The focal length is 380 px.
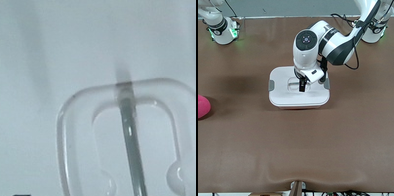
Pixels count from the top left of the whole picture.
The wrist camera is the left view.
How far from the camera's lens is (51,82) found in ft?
0.74

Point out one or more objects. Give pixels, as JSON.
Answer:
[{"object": "clear recessed handle", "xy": [139, 187]}]

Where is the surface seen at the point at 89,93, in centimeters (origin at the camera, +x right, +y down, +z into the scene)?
(-0.4, -0.3, 21.9)

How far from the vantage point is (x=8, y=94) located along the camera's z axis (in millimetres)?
234

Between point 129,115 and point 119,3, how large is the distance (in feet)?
0.20

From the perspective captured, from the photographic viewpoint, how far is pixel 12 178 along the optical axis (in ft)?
0.81

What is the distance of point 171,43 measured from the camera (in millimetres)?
200

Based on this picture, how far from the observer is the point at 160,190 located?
8.76 inches

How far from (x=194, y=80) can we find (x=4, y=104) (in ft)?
0.37

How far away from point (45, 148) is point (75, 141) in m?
0.02

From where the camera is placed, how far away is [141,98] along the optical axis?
0.693 feet

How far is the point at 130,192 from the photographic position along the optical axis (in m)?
0.23

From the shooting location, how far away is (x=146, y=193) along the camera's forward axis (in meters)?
0.23

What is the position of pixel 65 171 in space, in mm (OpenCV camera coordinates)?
(-18, 44, 237)

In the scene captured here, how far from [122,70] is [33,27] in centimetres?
5.5
